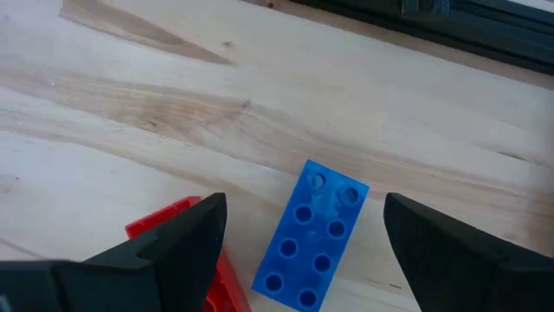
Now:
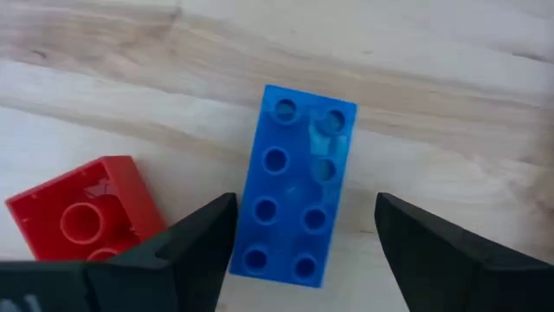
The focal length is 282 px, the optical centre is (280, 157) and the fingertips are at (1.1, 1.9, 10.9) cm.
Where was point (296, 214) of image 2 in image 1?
[309, 256]
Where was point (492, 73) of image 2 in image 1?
[480, 165]
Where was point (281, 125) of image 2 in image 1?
[313, 190]
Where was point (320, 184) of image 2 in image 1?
[331, 238]
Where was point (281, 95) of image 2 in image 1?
[317, 170]
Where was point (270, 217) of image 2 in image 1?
[290, 254]
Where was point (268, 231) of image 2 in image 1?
[287, 264]
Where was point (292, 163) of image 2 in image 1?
[314, 218]
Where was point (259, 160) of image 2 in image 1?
[291, 212]
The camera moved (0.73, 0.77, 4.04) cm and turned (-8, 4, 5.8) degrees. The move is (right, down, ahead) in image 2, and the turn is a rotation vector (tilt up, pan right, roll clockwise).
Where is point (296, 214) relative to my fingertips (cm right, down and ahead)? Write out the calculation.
In image 1: (309, 256)
Lens distortion: small
Corrected for the turn = (309, 256) rotated by (8, -4, -5.8) degrees = (296, 211)
Shift in y = 211 - 214 = -3 px, too small to triangulate
Estimated depth: about 9.2 cm
Right of the camera = (x - centre x) * depth / focal length = (296 - 280) * 9.2 / 282 = 0.5 cm
Down from the camera = (y - centre y) * depth / focal length = (214 - 157) * 9.2 / 282 = 1.9 cm
From the fingertips = (right, down, depth) - fingertips = (0.5, 1.9, 9.2) - (1.1, 1.9, 10.9) = (-0.6, 0.0, -1.7) cm
Would closing now pinch that exact spot? yes
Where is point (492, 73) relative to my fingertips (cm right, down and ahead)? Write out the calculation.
In image 1: (480, 165)
Lens distortion: small
Corrected for the turn = (480, 165) rotated by (8, -4, -5.8) degrees = (452, 107)
Shift in x = 452 - 492 = -40 px
Pixels from centre = 452 - 280 = 172 px
Depth = (focal length * move right - pixels from centre * move ahead) / shift = (282 * 0.73 - 172 * 4.04) / (-40) = (205.86 - 694.88) / (-40) = -489.02 / (-40) = 12.2 cm
Right of the camera = (x - centre x) * depth / focal length = (492 - 280) * 12.2 / 282 = 9.2 cm
Down from the camera = (y - centre y) * depth / focal length = (73 - 157) * 12.2 / 282 = -3.6 cm
From the fingertips = (right, down, depth) - fingertips = (9.2, -3.6, 12.2) - (1.1, 1.9, 10.9) = (8.1, -5.5, 1.3) cm
Would closing now pinch that exact spot? no
